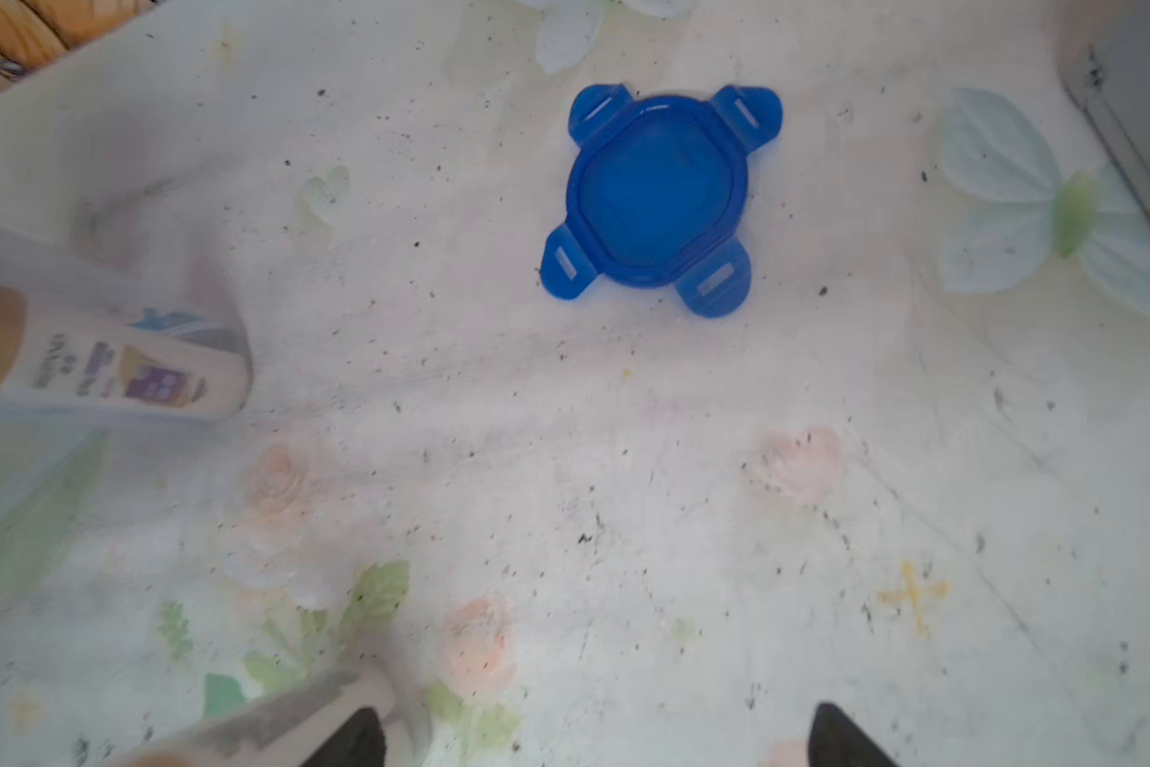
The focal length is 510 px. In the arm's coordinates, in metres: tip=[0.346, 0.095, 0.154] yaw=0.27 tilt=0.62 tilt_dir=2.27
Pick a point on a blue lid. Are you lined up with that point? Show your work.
Blue lid: pixel (658, 176)
Spot straight below the gripper: (684, 588)
Error right in the picture: about -0.010 m
Error up in the picture: about 0.182 m
Picture right, in the arm's axes = (cos(yaw), sin(yaw)) = (cos(0.27), sin(0.27)) = (0.964, 0.267)
Picture up, in the arm's axes = (-sin(yaw), cos(yaw)) = (-0.267, 0.964)
Move = error right * picture right + error up * picture up = -0.010 * (0.964, 0.267) + 0.182 * (-0.267, 0.964) = (-0.058, 0.173) m
Goal = tip + move = (0.346, 0.095) + (-0.058, 0.173) = (0.288, 0.268) m
Length of the move = sqrt((-0.058)^2 + 0.173^2) = 0.182 m
Lined up (within 0.02 m)? 0.182 >= 0.02, so no
